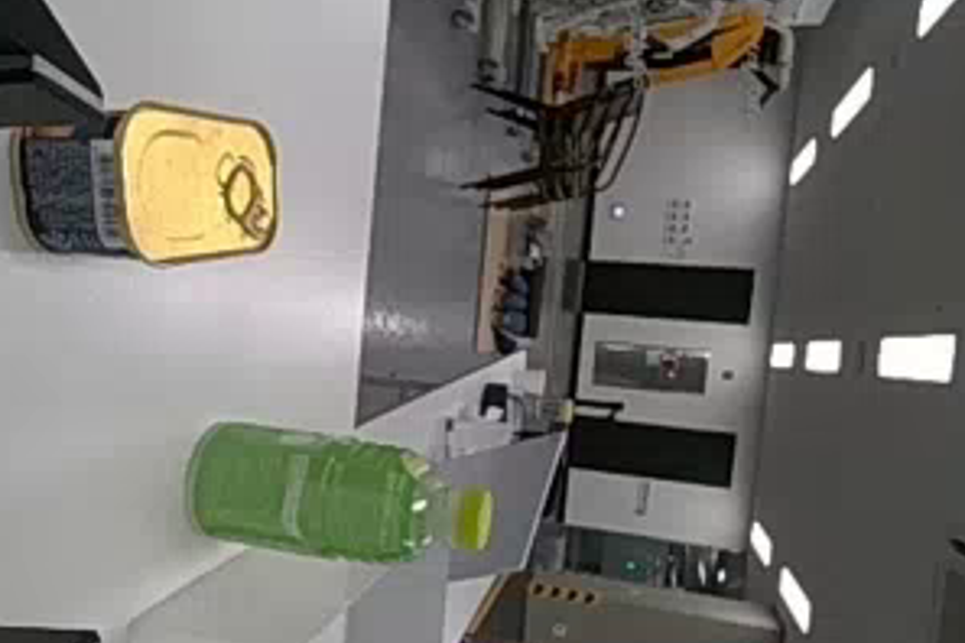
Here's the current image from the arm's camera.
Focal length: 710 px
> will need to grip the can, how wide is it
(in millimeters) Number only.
52
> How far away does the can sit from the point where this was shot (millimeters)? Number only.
250
